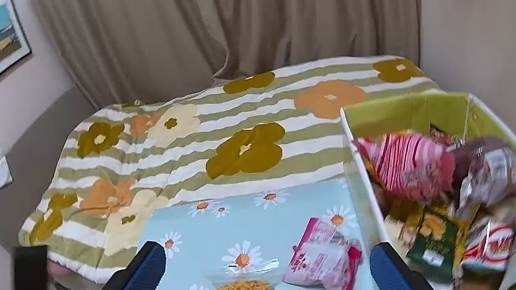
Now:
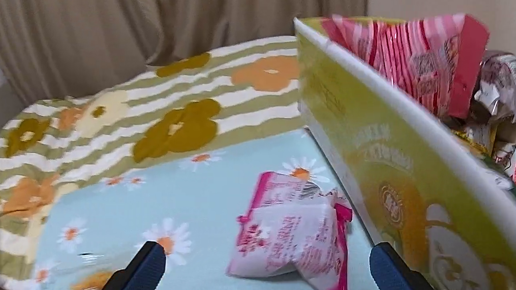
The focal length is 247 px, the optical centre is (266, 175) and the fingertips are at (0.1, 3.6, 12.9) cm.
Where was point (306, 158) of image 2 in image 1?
[343, 207]
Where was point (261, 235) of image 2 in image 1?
[305, 261]
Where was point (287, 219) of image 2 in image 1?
[320, 254]
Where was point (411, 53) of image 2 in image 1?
[403, 168]
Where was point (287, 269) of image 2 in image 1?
[316, 282]
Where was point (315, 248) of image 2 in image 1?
[332, 274]
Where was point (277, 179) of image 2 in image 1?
[319, 226]
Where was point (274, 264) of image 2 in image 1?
[309, 279]
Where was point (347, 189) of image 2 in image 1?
[363, 235]
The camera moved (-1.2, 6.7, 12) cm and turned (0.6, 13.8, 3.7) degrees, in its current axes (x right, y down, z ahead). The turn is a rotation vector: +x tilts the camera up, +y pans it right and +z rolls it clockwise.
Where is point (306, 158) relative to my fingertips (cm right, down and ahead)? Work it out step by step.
Same point in image 1: (343, 207)
Lens distortion: small
Corrected for the turn = (343, 207) rotated by (-0.6, -13.8, -3.7) degrees = (283, 205)
Parallax in y = 205 − 158 = 47 px
Pixels from centre = 205 − 175 = 30 px
Depth = (focal length × move down − pixels from centre × move ahead) / parallax = (247 × 6.7 − 30 × 12) / 47 = (1654.9 − 360) / 47 = 1294.9 / 47 = 27.6 cm
Right of the camera = (x − centre x) × depth / focal length = (306 − 266) × 27.6 / 247 = 4.5 cm
Down from the camera = (y − centre y) × depth / focal length = (158 − 175) × 27.6 / 247 = -1.9 cm
Offset = (right, down, depth) − fingertips = (4.5, -1.9, 27.6) − (0.1, 3.6, 12.9) = (4.4, -5.5, 14.7) cm
Between the fingers? no
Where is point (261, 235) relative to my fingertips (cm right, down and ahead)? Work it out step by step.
Same point in image 1: (305, 261)
Lens distortion: too large to triangulate
Depth by eye ≈ 17.9 cm
Right of the camera = (x − centre x) × depth / focal length = (261 − 266) × 17.9 / 247 = -0.4 cm
Down from the camera = (y − centre y) × depth / focal length = (235 − 175) × 17.9 / 247 = 4.3 cm
Offset = (right, down, depth) − fingertips = (-0.4, 4.3, 17.9) − (0.1, 3.6, 12.9) = (-0.5, 0.7, 5.0) cm
Between the fingers? no
